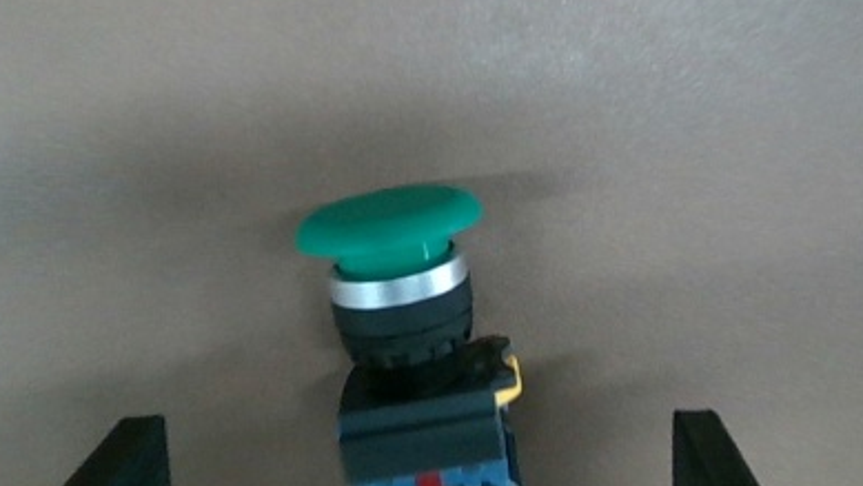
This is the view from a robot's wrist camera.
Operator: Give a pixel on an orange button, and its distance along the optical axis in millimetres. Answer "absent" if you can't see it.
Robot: absent
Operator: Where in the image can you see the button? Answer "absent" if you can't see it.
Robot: (420, 424)
